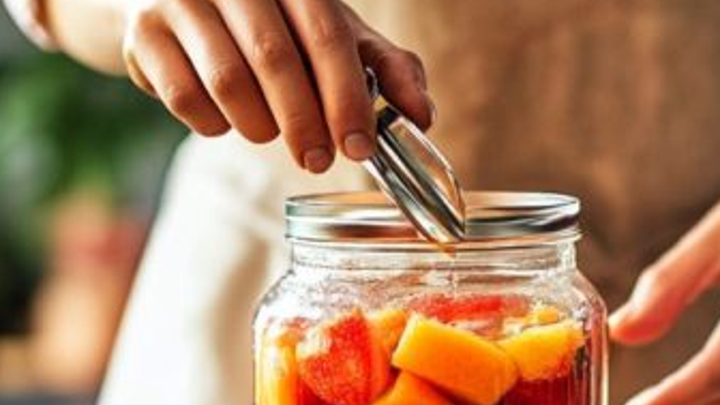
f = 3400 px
(1) Depth estimate for the metal tongs, please. (Unit: millimetres)
Solution: 1146
(2) how wide the metal tongs is, in millimetres?
Solution: 23
(3) how long is the jar lid at (399, 230) actually, not in the image
(Unit: millimetres)
Solution: 102
